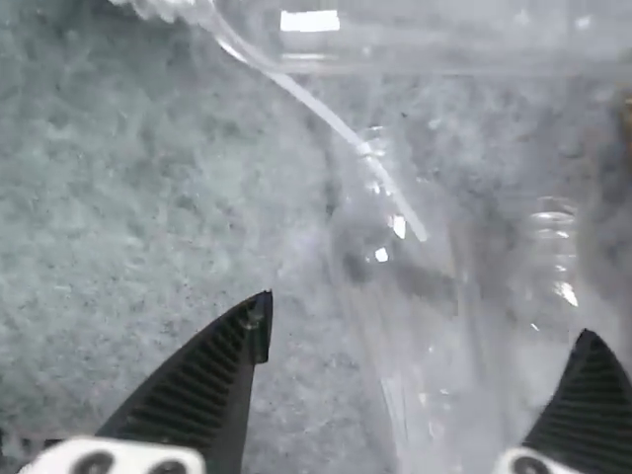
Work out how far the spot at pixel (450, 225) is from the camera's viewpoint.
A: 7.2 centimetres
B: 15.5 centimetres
B
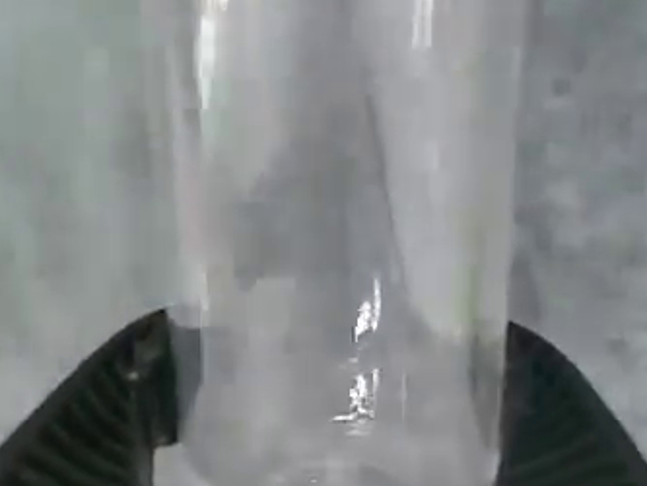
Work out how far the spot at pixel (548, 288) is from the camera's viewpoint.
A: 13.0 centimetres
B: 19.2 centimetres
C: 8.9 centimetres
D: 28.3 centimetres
A
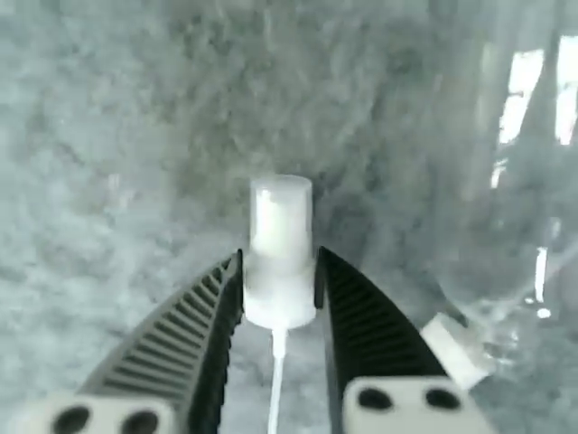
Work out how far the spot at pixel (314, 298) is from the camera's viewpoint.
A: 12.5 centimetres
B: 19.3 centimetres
A
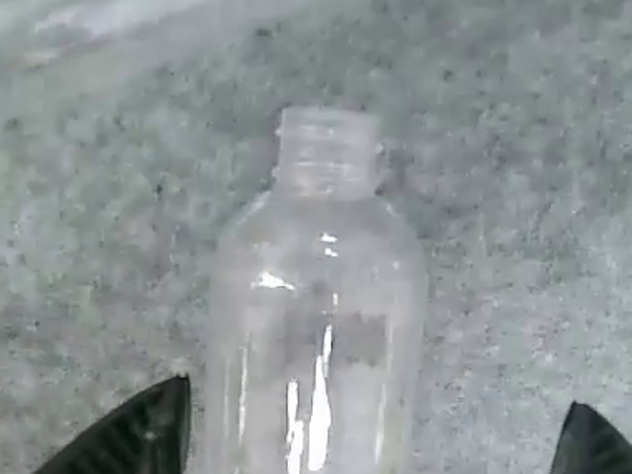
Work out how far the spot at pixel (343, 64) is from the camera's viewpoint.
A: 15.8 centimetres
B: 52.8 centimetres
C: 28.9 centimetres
A
